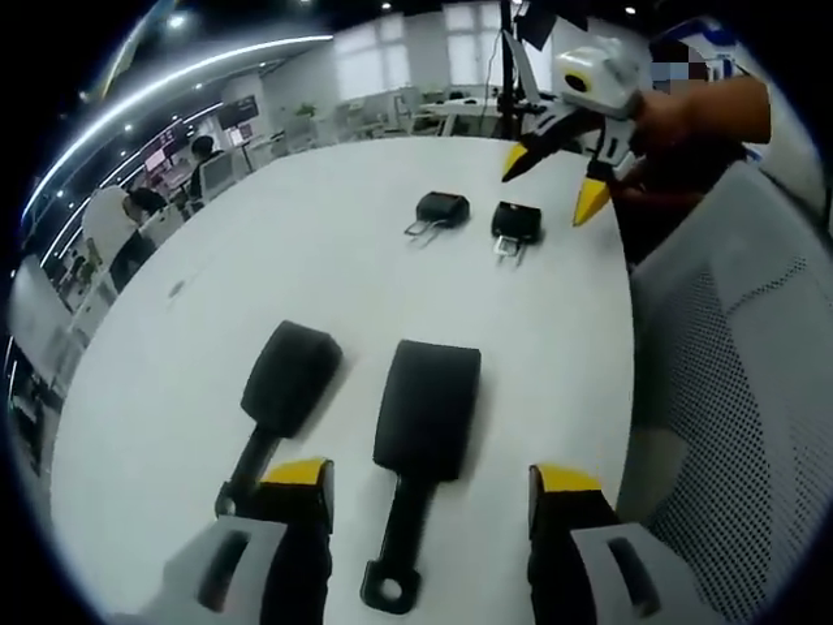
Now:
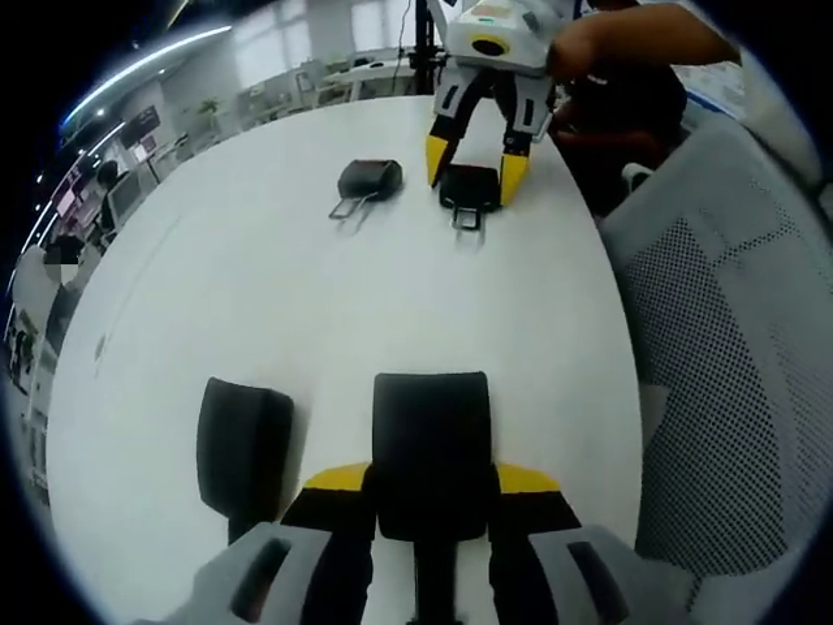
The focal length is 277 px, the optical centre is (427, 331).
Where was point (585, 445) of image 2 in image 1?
[567, 443]
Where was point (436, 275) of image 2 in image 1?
[476, 287]
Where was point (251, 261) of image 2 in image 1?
[335, 252]
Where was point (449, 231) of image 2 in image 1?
[494, 254]
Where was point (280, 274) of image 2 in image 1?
[356, 266]
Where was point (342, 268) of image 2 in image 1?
[406, 270]
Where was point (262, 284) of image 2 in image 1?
[340, 270]
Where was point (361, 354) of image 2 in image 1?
[403, 332]
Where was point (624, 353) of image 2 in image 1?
[625, 377]
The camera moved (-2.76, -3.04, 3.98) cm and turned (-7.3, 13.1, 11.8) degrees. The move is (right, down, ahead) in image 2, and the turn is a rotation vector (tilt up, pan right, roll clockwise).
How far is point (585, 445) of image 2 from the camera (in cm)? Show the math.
Same point in image 1: (567, 443)
Lens distortion: too large to triangulate
Depth by eye ≈ 12.6 cm
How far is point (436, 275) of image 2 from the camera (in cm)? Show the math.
Same point in image 1: (476, 287)
Lens distortion: small
With the camera's turn undone = (476, 287) rotated by (7.3, -13.1, -11.8) degrees = (399, 248)
Parallax in x = 399 − 436 = -37 px
Pixels from centre = 399 − 427 = -28 px
Depth = (focal length × move right − pixels from centre × move ahead) / parallax = (277 × (-2.76) − (-28) × 3.98) / (-37) = (-764.52 − (-111.44)) / (-37) = -653.08 / (-37) = 17.7 cm
